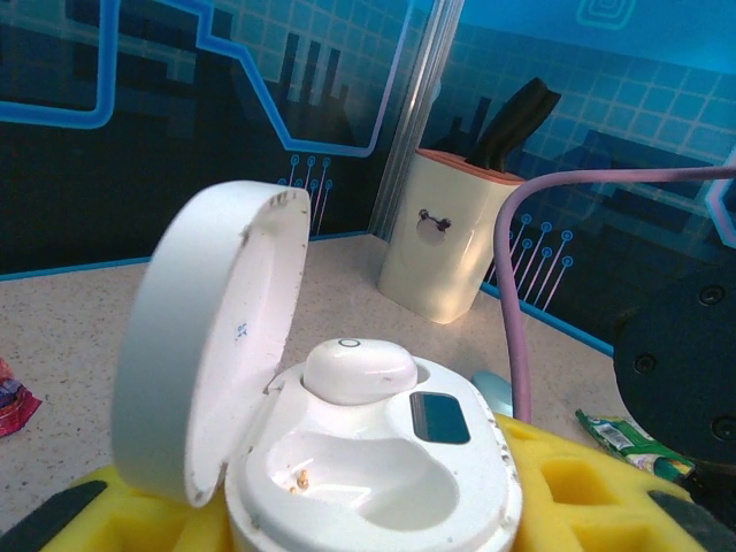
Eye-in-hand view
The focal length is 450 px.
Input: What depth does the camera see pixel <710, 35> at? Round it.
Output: 60 cm.
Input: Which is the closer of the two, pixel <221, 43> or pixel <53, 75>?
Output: Pixel <53, 75>.
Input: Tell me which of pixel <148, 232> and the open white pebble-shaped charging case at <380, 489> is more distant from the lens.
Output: Pixel <148, 232>.
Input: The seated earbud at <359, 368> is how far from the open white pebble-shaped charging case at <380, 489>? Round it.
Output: 2 cm.
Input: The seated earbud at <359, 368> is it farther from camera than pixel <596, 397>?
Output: No.
